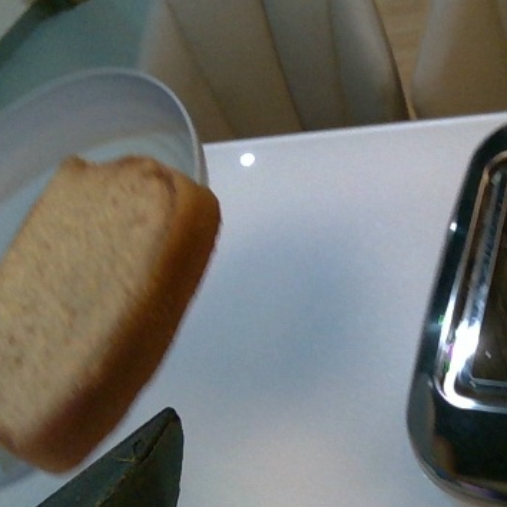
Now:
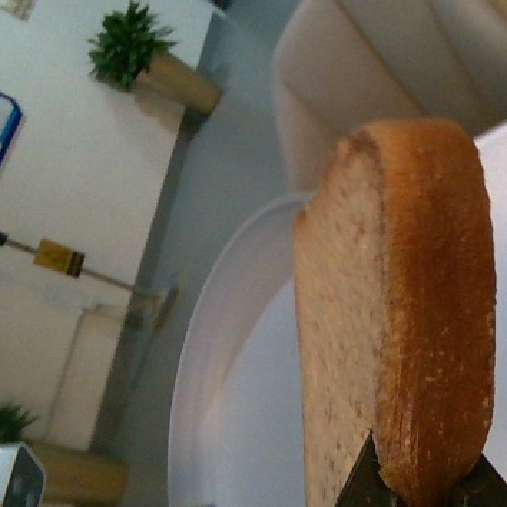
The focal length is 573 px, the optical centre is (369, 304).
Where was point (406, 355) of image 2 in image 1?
moved
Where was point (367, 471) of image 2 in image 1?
on the gripper
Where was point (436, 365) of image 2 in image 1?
moved
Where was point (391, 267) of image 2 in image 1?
moved
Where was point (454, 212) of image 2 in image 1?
moved
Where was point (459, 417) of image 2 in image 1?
on the gripper
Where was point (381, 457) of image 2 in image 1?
on the gripper
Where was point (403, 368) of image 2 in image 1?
moved
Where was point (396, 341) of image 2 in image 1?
moved
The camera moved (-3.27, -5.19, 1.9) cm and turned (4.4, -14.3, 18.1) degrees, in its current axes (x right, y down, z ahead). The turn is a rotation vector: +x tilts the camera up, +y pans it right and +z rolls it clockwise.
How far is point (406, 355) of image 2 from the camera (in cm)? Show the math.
Match in image 1: it moved, so can't triangulate
Estimated depth ~ 7.8 cm
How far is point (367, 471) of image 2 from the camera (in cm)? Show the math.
Match in image 1: it moves with the camera, so can't triangulate
Estimated depth ~ 8.0 cm
